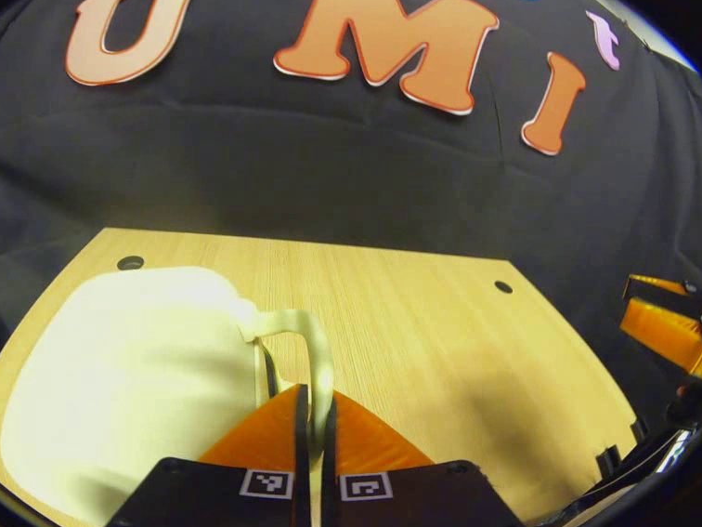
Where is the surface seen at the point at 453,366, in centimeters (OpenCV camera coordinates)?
(18.5, 20.5, 47.6)

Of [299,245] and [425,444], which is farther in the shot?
[299,245]

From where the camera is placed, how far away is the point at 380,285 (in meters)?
0.643

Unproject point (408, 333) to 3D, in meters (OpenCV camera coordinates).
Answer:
(0.108, 0.146, 0.533)

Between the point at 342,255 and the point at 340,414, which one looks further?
the point at 342,255

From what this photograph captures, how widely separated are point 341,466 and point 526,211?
81.7cm

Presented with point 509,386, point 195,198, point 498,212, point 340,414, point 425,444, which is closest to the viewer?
point 340,414

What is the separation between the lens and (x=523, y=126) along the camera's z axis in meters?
0.515

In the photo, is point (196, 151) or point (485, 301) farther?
point (485, 301)

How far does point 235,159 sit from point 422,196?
0.399 m

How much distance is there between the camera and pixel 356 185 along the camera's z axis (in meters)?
0.589

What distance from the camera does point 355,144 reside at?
1.711 ft

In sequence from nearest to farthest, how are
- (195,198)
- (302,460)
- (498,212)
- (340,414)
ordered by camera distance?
(302,460), (340,414), (195,198), (498,212)

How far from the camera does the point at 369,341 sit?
1.631 ft

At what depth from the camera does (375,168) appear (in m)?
0.566

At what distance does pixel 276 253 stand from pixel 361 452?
0.621 meters

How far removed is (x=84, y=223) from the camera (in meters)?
0.521

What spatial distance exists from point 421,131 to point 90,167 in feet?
2.317

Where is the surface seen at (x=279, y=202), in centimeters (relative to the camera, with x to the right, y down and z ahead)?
(-14.5, -14.5, 59.0)

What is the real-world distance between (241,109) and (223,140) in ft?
0.257

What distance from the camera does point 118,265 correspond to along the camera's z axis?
50.9 cm

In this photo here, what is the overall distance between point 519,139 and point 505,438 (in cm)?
66.3

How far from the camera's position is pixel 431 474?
0.065m
